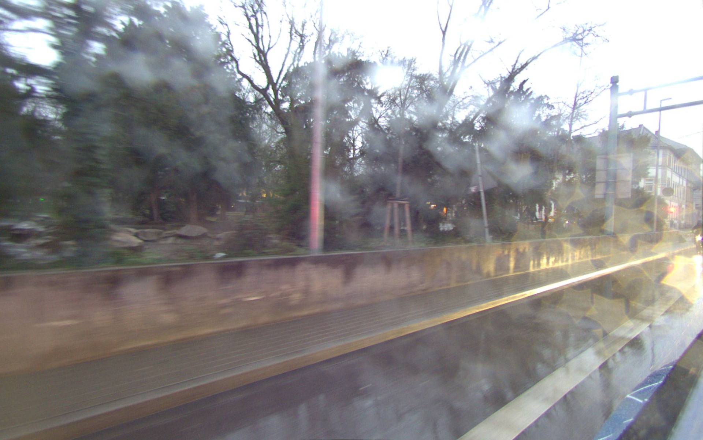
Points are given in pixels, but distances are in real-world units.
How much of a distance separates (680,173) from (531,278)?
7370 cm

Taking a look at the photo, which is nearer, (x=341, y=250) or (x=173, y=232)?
(x=341, y=250)

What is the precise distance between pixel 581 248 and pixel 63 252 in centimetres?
1365

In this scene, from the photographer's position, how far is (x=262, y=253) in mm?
6429

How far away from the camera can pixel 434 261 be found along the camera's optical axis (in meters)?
6.67

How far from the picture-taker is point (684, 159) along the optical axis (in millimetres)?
63115

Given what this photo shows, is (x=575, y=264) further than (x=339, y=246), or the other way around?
(x=575, y=264)

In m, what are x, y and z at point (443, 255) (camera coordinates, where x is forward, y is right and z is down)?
(6.87, 1.83, 0.72)

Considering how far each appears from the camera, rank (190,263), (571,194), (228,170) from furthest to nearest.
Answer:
(571,194) → (228,170) → (190,263)

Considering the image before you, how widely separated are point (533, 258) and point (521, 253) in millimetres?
736

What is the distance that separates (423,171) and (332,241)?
5.84 metres

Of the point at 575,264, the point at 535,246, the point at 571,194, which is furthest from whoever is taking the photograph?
the point at 571,194

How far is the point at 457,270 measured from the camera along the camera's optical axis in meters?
7.18

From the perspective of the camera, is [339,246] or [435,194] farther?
[435,194]

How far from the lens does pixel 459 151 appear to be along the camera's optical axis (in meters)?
13.8

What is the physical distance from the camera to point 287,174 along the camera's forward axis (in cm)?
988

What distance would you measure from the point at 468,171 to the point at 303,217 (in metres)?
5.39

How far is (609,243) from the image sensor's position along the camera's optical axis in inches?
548

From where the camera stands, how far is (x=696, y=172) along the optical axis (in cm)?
7300

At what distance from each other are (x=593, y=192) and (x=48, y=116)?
78.4ft

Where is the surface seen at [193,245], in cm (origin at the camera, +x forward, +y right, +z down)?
(718, -304, 56)

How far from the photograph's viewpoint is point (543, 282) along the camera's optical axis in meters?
7.87

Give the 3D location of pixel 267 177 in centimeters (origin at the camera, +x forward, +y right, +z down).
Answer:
(1069, -234, -109)
